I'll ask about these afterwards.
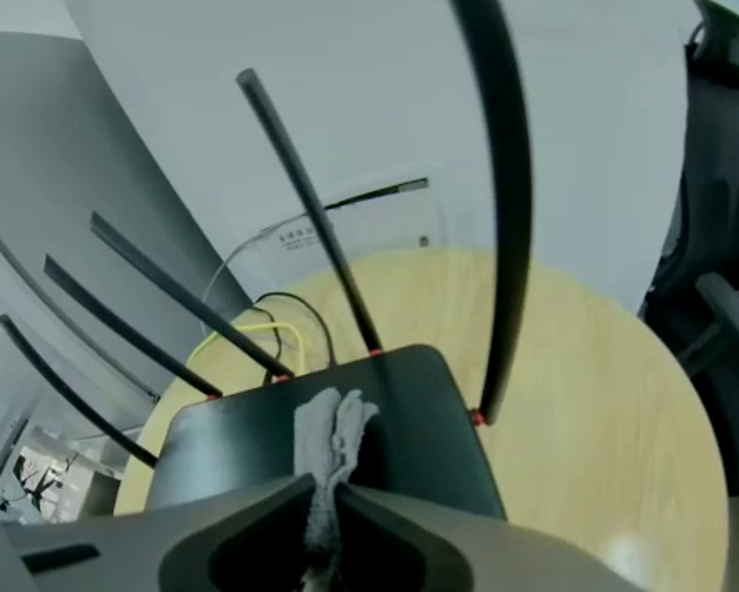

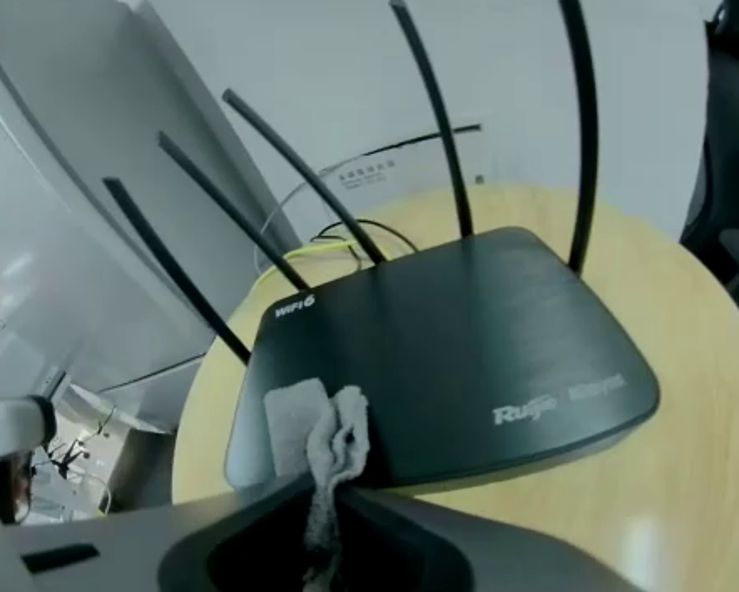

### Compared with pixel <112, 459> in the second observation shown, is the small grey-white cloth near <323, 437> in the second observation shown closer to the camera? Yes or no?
yes

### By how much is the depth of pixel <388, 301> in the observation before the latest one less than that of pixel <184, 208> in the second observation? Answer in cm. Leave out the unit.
10.4

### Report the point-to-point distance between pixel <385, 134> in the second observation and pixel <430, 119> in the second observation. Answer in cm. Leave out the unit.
7.8

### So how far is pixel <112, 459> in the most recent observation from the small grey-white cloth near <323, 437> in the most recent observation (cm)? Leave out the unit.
266.9

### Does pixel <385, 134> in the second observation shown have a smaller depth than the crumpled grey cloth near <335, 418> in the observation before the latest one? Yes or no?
no

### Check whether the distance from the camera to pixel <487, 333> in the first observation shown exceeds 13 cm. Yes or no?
yes

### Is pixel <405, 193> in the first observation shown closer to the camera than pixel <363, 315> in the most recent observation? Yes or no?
no

